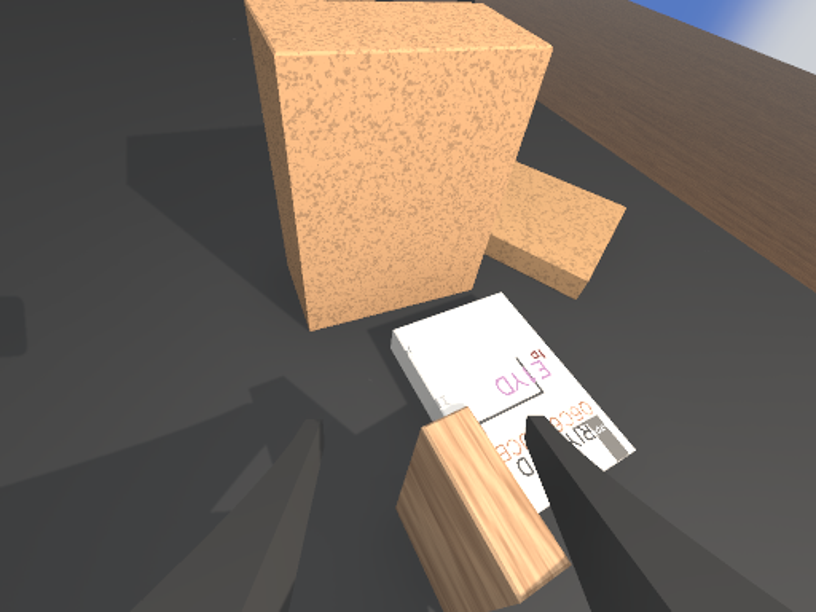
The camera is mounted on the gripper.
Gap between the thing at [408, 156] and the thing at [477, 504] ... 103 millimetres
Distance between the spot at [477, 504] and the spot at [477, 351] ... 117 millimetres
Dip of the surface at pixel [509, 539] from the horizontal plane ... 0°
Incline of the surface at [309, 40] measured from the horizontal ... 0°
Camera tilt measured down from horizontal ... 49°
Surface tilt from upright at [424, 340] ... 90°
